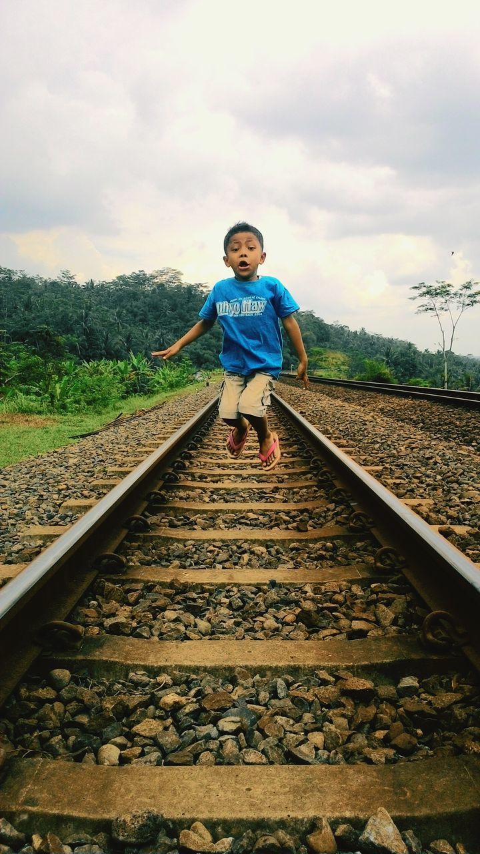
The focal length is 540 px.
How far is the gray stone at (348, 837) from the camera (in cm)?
108.0
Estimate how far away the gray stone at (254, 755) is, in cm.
130.4
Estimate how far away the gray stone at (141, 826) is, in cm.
108.2
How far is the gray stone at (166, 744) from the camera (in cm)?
137.2
